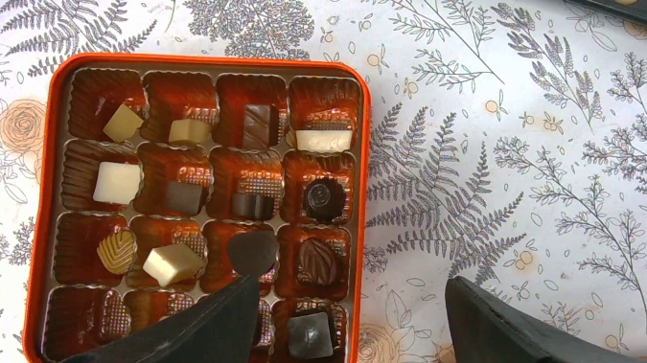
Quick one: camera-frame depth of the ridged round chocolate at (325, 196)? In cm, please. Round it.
27 cm.
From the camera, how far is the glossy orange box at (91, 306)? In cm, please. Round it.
Around 26 cm.
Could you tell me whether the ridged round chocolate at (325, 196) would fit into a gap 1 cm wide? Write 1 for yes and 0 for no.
0
